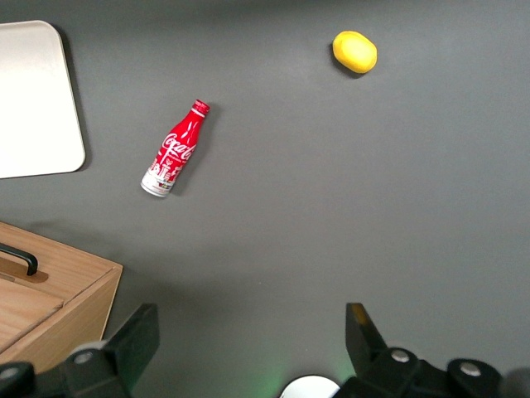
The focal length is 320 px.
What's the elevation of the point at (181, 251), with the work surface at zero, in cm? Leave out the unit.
0.0
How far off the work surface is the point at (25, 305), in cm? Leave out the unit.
20.8
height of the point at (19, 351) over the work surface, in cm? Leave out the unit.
27.1
